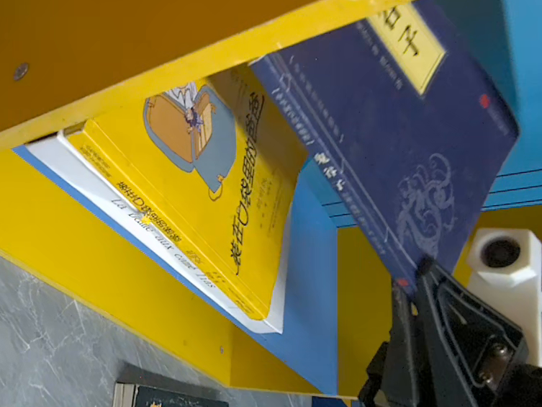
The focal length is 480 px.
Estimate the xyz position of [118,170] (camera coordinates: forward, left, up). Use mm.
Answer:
(232, 75, 16)

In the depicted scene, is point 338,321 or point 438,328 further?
point 338,321

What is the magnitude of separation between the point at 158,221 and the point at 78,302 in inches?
8.25

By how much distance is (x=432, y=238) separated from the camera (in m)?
0.31

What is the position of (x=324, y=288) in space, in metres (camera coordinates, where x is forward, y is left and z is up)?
(0.621, -0.055, -0.094)

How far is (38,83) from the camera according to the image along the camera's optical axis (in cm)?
21.5

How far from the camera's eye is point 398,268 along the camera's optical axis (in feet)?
0.95

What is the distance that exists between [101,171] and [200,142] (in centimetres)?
8.5

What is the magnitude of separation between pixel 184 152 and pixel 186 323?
0.33 m

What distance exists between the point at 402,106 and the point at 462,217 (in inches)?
3.02

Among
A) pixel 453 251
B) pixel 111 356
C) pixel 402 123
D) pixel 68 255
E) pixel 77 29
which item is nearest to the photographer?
pixel 77 29

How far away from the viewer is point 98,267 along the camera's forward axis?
444mm

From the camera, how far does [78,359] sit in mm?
415

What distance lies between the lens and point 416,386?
32.0cm

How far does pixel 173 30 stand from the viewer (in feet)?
0.60

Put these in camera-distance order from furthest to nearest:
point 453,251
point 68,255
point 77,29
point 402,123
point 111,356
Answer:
point 111,356
point 68,255
point 453,251
point 402,123
point 77,29

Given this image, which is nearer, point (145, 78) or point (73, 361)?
point (145, 78)

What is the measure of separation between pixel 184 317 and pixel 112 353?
0.410 ft

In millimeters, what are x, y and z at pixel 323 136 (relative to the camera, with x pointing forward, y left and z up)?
(245, -21, 29)

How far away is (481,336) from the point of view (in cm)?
32.8

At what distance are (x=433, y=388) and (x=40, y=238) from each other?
29.4 centimetres

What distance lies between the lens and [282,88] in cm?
22.5

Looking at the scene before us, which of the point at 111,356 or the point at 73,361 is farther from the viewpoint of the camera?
the point at 111,356
